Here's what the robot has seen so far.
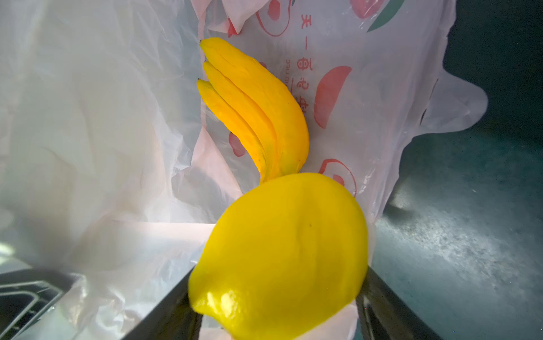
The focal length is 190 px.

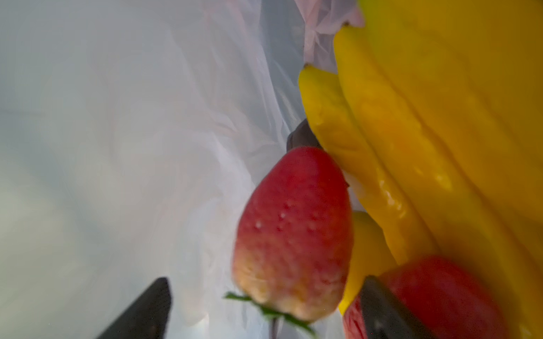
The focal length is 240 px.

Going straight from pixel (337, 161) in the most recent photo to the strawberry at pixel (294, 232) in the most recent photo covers 4.0 cm.
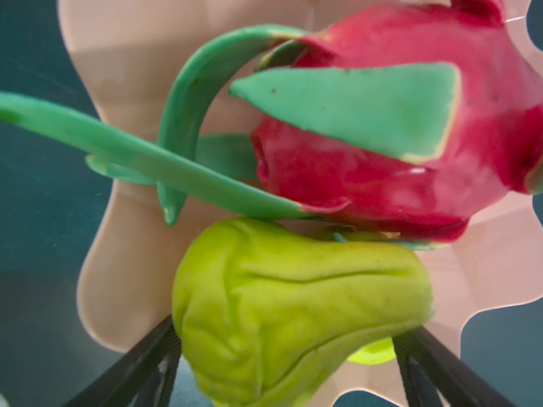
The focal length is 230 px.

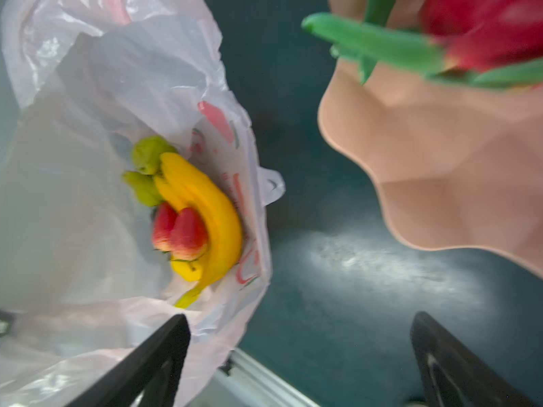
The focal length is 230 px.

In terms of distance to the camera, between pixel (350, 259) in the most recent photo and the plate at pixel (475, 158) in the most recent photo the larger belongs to pixel (350, 259) in the most recent photo.
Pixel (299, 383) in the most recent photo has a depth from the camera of 35.4 cm.
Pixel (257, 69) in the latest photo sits 28.2 cm from the camera.
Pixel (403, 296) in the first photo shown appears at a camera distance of 17.9 cm.
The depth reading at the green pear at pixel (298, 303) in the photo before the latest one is 6.8 cm.
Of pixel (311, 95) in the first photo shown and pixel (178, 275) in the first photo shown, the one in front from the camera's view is pixel (311, 95) in the first photo shown.
